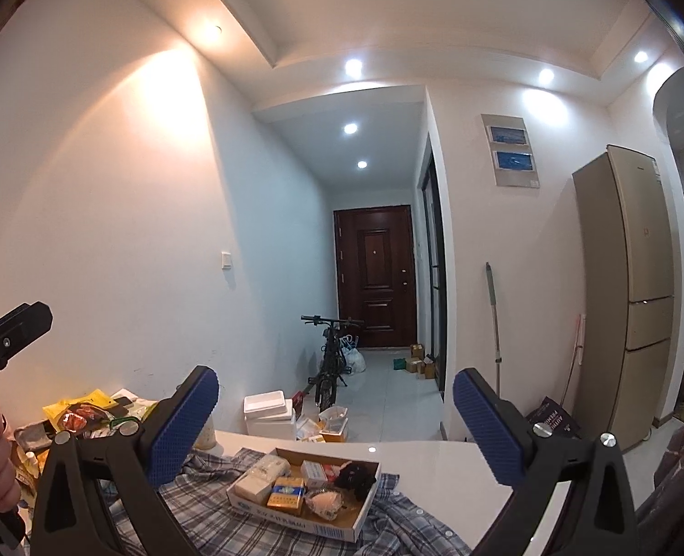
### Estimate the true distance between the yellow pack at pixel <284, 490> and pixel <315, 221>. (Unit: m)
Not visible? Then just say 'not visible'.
~3.20 m.

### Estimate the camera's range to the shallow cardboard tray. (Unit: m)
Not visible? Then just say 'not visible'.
~0.31 m.

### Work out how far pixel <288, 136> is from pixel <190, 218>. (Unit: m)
~1.60 m.

